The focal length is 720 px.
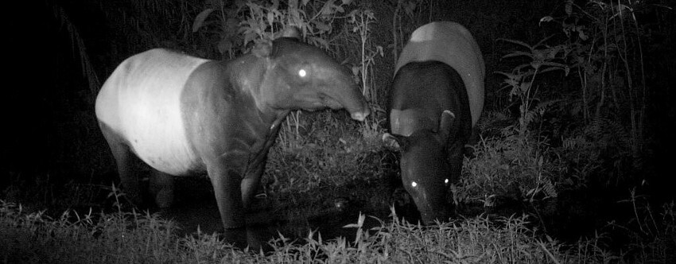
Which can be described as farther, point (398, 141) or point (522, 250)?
point (398, 141)

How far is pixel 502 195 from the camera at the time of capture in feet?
21.2

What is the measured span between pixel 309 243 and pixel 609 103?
4.52 metres

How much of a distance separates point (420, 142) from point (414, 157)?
0.16 metres

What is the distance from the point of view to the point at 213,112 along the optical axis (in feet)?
17.4

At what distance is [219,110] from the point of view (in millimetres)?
5309

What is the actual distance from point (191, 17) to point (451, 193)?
369 centimetres

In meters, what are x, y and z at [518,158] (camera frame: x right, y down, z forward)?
(1.71, 0.25, 6.82)

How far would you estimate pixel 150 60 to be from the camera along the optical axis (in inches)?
234

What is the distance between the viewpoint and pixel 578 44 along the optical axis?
7391 mm

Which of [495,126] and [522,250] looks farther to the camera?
[495,126]

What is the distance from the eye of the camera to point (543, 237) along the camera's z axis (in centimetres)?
530

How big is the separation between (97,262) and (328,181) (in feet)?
10.6

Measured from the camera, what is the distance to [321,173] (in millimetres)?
7402

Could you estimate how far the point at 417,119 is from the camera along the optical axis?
6.11 m

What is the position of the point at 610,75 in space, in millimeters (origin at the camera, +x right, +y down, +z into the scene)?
(2770, -570, 7297)

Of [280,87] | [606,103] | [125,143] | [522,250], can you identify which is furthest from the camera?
[606,103]

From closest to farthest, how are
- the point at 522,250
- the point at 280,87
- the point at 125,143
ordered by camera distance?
the point at 522,250, the point at 280,87, the point at 125,143

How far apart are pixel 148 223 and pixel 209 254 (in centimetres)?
89

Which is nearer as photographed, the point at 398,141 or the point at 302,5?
the point at 398,141

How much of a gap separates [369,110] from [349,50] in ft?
12.9

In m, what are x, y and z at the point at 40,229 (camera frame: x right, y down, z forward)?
(-2.08, 0.68, 5.00)

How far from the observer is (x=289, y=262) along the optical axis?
173 inches
